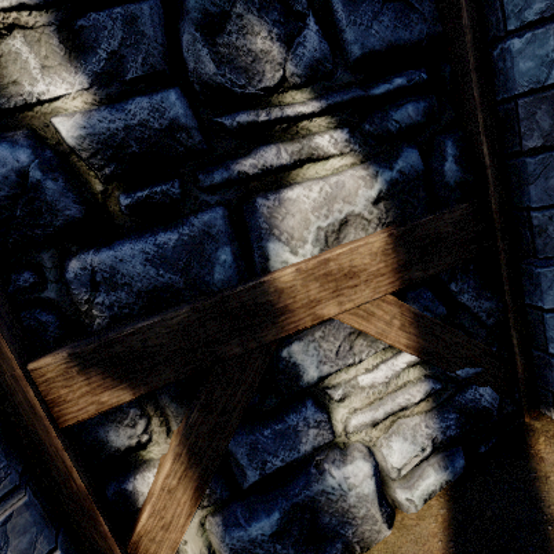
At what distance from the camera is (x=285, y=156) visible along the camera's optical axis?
195 centimetres

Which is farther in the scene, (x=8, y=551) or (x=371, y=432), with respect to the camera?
(x=371, y=432)

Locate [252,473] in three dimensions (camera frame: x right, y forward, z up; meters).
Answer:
(-0.10, 1.95, -0.89)

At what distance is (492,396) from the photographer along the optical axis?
2263mm

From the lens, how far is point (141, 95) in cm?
181

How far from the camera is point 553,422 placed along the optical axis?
7.33 ft

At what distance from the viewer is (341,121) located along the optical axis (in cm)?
199

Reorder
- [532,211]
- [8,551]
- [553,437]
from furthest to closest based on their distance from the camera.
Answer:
1. [553,437]
2. [532,211]
3. [8,551]

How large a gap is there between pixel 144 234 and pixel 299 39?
1.04m

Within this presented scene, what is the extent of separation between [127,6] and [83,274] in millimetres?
1005

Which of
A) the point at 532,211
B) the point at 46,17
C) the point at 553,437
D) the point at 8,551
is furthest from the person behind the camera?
the point at 553,437

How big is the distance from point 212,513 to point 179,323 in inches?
36.5

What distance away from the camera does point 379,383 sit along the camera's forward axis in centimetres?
213

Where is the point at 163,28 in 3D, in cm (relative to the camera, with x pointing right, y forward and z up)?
(-42, 182, 95)

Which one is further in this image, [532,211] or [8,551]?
[532,211]

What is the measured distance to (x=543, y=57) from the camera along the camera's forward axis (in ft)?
5.80

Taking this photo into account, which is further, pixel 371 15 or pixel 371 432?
pixel 371 432

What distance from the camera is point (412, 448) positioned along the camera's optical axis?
2.12 meters

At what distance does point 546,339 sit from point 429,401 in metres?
0.67

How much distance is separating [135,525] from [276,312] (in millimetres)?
1090

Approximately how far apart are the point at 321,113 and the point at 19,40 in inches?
44.9

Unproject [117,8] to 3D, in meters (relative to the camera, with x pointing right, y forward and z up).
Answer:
(-0.57, 1.74, 0.97)

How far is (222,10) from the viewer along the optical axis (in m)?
1.80
